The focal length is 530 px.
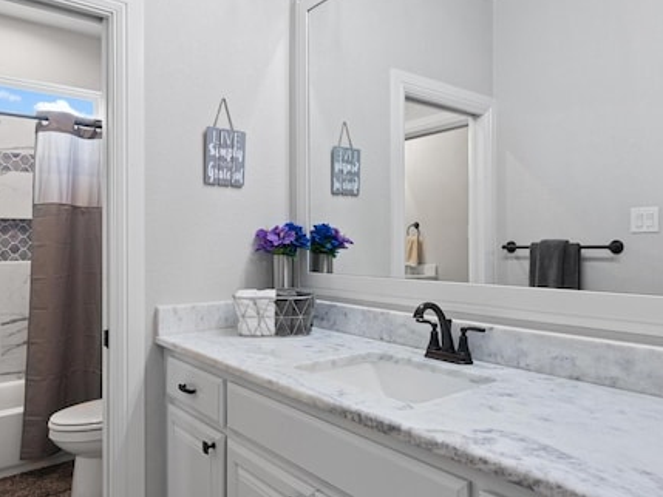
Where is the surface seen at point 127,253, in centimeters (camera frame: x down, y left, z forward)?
(2, 69, 180)

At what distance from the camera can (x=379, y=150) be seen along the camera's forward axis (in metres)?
1.90

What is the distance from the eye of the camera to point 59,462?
9.49ft

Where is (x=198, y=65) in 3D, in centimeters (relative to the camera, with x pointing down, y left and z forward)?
(-67, 49, 196)

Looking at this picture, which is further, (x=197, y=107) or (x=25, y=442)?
(x=25, y=442)

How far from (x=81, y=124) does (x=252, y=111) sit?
1.40 m

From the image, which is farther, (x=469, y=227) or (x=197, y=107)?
(x=197, y=107)

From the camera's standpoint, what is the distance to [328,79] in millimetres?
2057

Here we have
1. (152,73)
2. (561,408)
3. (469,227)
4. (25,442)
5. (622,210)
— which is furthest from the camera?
(25,442)

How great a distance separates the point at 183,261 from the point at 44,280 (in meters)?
1.38

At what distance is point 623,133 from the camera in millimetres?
1203

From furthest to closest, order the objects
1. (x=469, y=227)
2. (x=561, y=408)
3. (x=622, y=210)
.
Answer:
(x=469, y=227)
(x=622, y=210)
(x=561, y=408)

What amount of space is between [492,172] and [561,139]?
21 cm

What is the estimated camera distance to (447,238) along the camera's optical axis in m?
1.63

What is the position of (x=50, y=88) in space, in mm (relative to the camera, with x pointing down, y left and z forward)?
(-1052, 1848, 3524)

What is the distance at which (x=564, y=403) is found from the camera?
1.04m

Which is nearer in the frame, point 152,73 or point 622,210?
point 622,210

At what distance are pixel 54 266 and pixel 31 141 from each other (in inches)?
36.0

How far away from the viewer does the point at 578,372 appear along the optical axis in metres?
1.21

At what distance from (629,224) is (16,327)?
335 centimetres

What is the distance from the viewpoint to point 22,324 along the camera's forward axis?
3.26 meters

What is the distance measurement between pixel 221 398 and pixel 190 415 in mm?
246

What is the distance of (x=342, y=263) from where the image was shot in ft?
6.62
